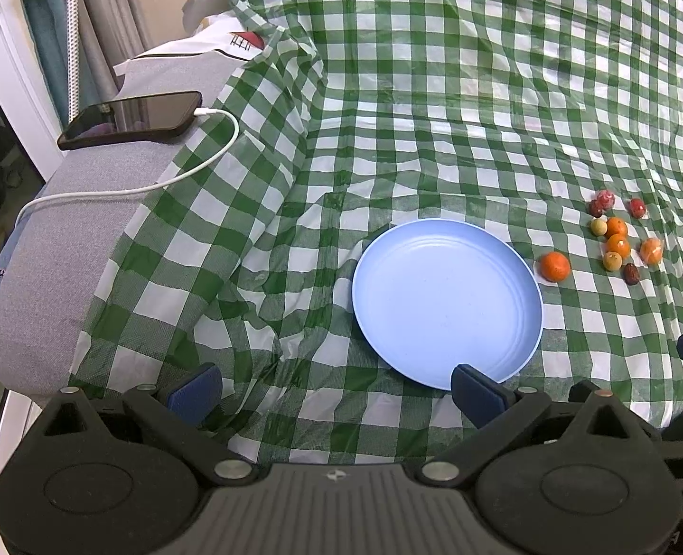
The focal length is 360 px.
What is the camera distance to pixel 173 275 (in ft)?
0.810

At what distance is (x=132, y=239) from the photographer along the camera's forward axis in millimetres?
237

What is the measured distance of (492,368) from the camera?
307mm

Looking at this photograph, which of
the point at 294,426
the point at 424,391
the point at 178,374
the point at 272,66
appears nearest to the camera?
the point at 178,374

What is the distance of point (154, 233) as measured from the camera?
0.833 ft

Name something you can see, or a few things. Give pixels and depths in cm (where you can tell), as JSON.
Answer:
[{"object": "phone", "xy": [130, 119], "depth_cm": 28.8}, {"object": "white cable", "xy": [159, 185]}]

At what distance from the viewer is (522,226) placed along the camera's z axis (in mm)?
413

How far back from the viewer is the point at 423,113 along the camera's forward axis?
561mm

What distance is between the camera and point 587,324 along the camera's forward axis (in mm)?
331

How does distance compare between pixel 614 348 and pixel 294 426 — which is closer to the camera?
pixel 294 426

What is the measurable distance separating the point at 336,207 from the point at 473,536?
0.403 metres

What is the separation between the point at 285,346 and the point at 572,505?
284 mm

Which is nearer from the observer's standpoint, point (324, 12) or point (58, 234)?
point (58, 234)

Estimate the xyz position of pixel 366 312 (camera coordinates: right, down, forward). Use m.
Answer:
(0.023, 0.034, 0.335)

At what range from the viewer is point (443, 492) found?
0.172ft

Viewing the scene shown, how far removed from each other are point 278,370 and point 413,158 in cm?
35.5

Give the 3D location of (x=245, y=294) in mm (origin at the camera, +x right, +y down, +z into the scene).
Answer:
(-95, 17, 340)

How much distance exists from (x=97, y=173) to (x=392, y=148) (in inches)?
15.78
